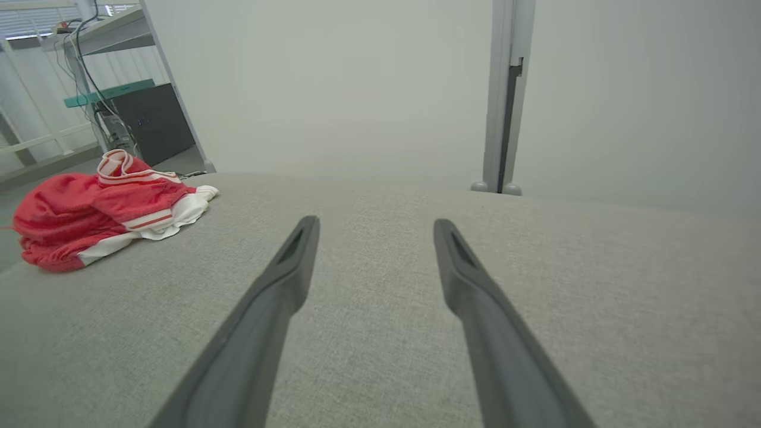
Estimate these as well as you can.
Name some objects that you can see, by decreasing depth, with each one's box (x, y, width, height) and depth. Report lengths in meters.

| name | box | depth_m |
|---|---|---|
| black computer tower | [112, 84, 83, 82] | 1.837 |
| teal box | [64, 79, 91, 29] | 1.593 |
| grey desk | [42, 7, 113, 145] | 1.091 |
| white partition panel | [143, 0, 349, 189] | 0.655 |
| white partition panel | [512, 0, 249, 215] | 0.477 |
| red and white jacket | [13, 150, 205, 122] | 0.340 |
| grey desk | [0, 174, 761, 254] | 0.199 |

